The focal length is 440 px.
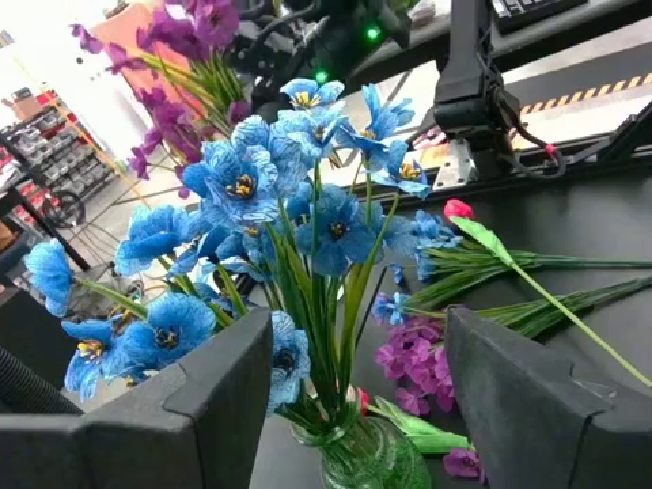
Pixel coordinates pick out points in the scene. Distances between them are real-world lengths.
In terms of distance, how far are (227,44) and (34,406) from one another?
127.3 centimetres

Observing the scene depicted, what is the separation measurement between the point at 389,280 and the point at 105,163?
538.8 cm

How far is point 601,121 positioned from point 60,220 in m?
3.591

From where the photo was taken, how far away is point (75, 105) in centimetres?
493.8

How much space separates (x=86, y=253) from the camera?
3.578m

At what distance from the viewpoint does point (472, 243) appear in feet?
1.647

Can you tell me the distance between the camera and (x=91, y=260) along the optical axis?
3486mm

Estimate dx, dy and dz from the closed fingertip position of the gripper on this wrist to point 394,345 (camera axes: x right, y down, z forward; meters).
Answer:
(0.057, 0.077, 0.313)

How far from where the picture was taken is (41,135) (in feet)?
15.322

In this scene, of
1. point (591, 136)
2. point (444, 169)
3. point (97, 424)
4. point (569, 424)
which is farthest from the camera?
point (444, 169)

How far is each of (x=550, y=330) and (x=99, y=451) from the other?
423mm

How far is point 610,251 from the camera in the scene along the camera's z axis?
428 millimetres

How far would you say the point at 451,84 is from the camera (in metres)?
0.548

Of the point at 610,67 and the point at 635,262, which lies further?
the point at 610,67

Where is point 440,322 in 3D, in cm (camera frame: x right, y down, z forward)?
(11.2, 7.6, 42.9)

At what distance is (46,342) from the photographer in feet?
7.863

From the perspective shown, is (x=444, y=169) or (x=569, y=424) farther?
(x=444, y=169)

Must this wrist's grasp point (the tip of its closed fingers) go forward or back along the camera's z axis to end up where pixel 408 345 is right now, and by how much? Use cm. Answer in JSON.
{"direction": "forward", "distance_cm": 30.3}

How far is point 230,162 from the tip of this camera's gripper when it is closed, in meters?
0.083

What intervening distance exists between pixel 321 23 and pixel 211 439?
0.392 m

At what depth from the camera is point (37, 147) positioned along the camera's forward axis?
4629mm

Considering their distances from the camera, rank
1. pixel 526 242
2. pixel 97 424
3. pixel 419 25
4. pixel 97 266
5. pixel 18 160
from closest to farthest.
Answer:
1. pixel 97 424
2. pixel 526 242
3. pixel 419 25
4. pixel 18 160
5. pixel 97 266

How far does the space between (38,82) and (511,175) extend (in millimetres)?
5538

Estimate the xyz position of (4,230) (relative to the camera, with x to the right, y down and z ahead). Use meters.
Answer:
(-2.477, -0.110, 3.326)

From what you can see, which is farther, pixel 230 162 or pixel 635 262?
pixel 635 262

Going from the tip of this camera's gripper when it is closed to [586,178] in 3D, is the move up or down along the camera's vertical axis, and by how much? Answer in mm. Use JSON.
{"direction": "up", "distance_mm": 99}

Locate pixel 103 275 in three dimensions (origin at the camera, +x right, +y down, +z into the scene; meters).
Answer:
(-1.658, 0.229, 3.244)
